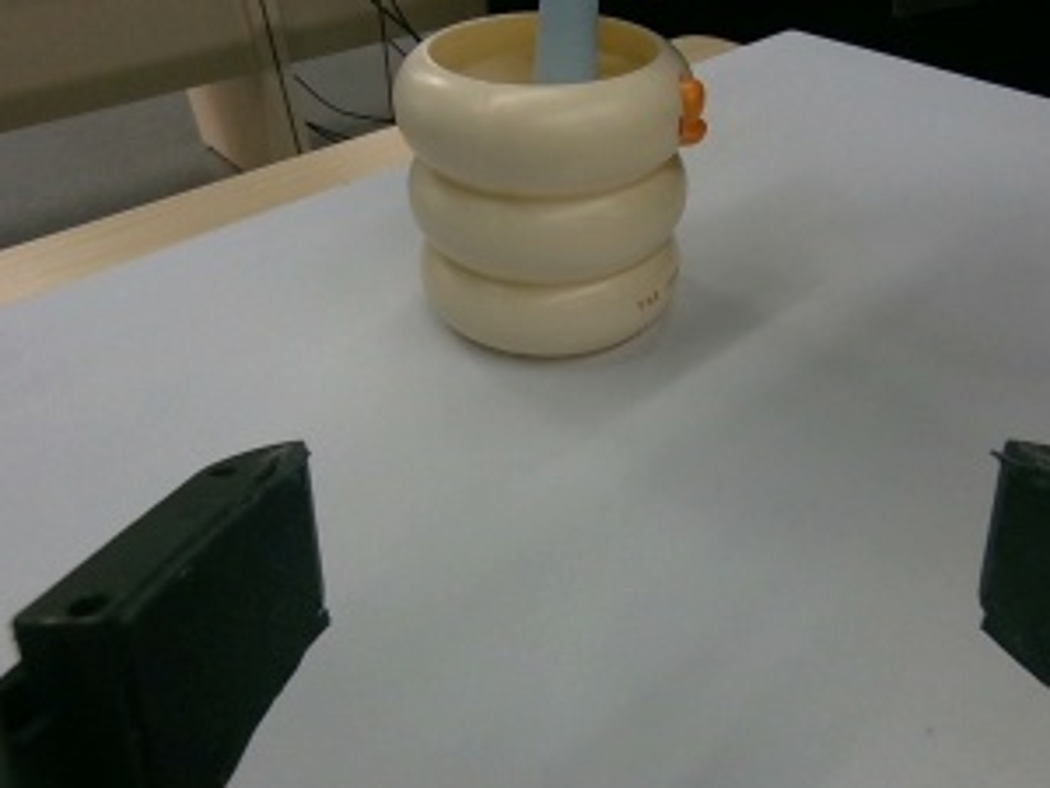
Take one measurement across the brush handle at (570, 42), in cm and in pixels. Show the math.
Physical size ≈ 2.0 cm
Endpoints: (537, 42), (596, 42)
Size in the image = 596 - 537 = 59 px
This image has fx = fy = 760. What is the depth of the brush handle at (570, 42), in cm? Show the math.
Distance from the camera = focal length × physical size / size in the image = 760 × 2.0 / 59 = 25.8 cm
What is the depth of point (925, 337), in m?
0.305
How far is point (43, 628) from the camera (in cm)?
5.8
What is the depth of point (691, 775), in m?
0.182
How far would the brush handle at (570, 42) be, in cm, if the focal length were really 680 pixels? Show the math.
Distance from the camera = focal length × physical size / size in the image = 680 × 2.0 / 59 = 23.1 cm
